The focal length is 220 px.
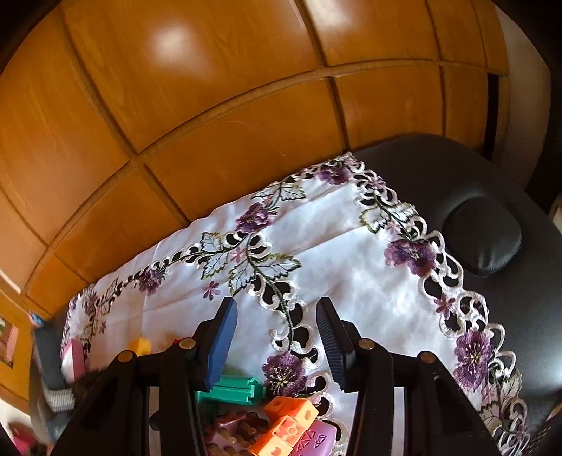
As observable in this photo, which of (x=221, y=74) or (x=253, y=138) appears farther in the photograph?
(x=253, y=138)

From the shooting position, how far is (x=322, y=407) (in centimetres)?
14.5

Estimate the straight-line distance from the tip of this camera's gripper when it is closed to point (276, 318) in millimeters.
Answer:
99

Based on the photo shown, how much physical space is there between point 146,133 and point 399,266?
42.5 cm

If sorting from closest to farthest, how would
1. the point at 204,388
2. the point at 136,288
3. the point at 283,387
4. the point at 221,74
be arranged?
the point at 204,388, the point at 283,387, the point at 221,74, the point at 136,288

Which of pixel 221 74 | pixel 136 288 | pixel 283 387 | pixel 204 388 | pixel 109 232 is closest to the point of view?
pixel 204 388

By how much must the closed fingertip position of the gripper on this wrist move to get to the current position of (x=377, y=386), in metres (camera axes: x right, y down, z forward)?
(0.034, 0.012, -0.072)

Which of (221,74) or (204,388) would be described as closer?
(204,388)

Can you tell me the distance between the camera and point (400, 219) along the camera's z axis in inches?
9.43

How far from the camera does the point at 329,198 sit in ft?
0.987

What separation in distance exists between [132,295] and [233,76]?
0.414 m

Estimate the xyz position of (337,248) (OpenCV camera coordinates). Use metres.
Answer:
(0.071, 0.004, 0.246)

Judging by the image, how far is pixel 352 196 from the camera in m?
0.290

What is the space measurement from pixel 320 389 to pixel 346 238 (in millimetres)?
170

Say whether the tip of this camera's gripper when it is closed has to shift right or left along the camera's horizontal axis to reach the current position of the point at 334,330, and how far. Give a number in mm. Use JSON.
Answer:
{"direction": "right", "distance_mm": 25}

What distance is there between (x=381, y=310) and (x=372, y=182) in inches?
7.85

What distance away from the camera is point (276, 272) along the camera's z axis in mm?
256

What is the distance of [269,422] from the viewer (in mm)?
138

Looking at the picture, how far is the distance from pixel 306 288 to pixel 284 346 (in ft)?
0.218

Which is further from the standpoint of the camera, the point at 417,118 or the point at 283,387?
the point at 417,118

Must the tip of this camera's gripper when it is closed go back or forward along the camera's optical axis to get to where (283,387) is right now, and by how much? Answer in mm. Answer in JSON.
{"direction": "forward", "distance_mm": 40}

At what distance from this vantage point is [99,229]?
36.6 centimetres

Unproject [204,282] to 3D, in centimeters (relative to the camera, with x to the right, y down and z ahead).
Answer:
(-9.9, 5.1, 28.3)

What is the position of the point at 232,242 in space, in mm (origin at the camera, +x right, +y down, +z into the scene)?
(-64, -4, 311)

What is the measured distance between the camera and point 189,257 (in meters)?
0.322

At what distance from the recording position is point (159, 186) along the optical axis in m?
0.364

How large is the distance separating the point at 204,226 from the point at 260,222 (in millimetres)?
107
